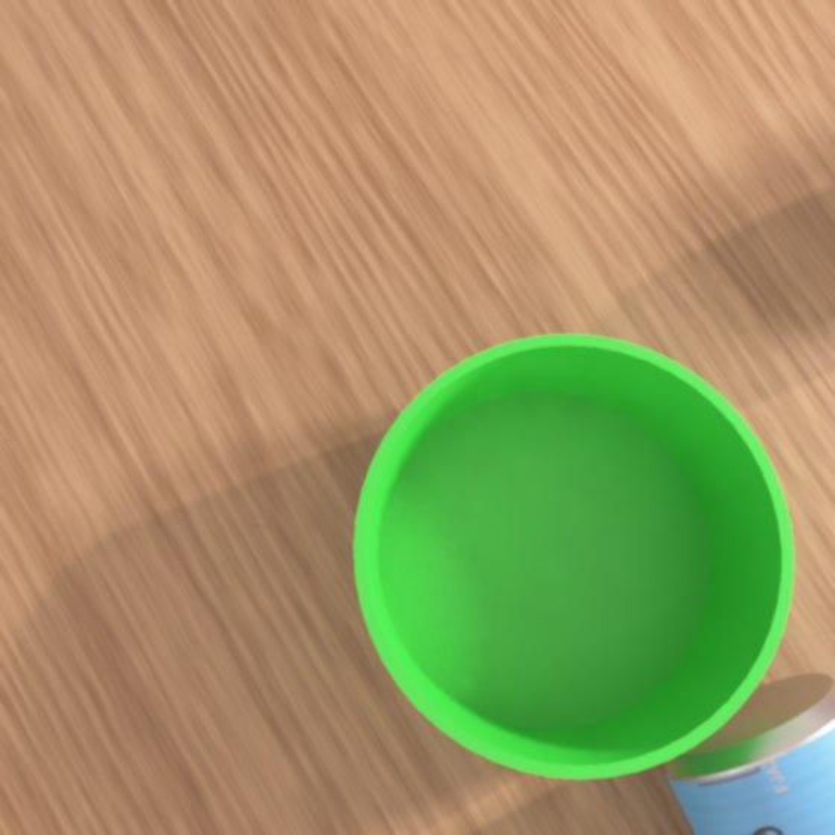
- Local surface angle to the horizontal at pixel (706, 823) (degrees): 72
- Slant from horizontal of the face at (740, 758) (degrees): 52
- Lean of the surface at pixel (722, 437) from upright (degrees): 1
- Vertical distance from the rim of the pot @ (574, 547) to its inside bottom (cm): 5.0
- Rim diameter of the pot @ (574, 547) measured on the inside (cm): 9.9
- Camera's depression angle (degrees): 80
